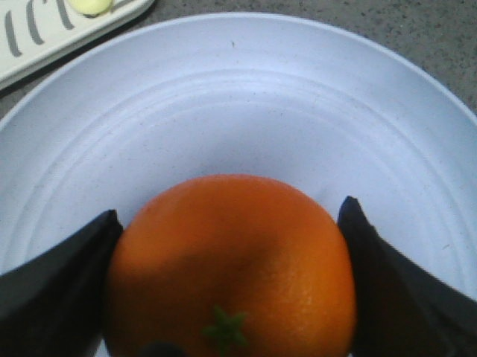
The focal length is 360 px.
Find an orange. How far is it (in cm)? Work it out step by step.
Location: (241, 245)
Edges: (110, 265), (350, 265)
Span in the image = 350 - 110 = 240 px
Physical span ≈ 6.2 cm
Depth = focal length · physical span / span in the image = 360 · 6.2 / 240 = 9.3 cm
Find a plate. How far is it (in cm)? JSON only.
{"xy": [295, 100], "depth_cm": 17.9}
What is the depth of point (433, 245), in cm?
16.2
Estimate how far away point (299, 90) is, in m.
0.179
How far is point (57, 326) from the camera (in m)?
0.074
